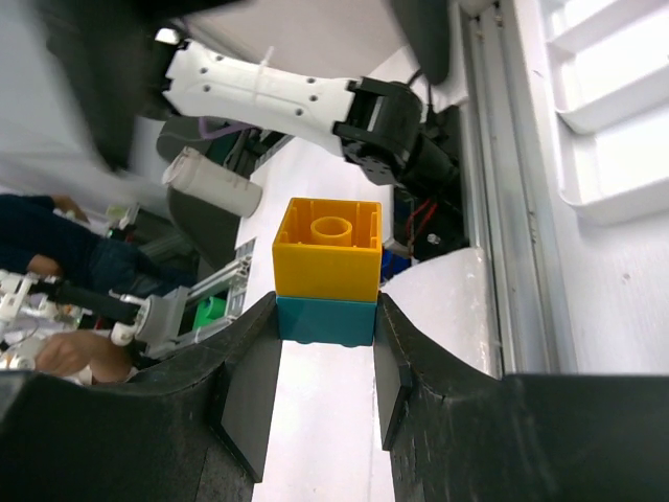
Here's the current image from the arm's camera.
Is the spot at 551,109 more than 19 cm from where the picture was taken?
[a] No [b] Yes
b

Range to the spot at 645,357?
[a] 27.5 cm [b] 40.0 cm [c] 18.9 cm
a

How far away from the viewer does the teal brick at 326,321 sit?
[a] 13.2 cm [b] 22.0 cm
a

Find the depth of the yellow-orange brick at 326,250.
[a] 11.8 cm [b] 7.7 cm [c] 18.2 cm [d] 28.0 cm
a

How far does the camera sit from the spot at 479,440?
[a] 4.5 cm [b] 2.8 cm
a

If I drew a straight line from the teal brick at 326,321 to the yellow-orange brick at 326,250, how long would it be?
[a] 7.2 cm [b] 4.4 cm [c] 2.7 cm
c

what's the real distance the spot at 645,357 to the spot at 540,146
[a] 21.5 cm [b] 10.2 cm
a

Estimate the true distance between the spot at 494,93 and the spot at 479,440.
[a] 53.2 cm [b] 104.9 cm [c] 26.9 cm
a

